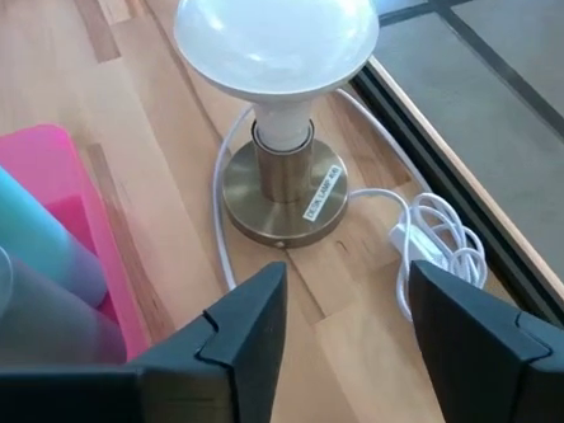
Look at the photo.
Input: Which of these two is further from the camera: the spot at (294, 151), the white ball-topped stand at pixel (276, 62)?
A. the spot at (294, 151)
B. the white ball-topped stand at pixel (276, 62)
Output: A. the spot at (294, 151)
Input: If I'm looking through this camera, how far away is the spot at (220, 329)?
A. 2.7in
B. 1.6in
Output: A. 2.7in
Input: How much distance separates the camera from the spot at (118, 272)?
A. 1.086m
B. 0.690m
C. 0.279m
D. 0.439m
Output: C. 0.279m
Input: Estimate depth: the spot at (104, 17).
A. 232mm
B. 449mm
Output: B. 449mm
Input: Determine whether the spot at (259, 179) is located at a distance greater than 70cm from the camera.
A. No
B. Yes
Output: A. No
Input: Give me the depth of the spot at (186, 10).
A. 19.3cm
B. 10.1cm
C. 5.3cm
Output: A. 19.3cm
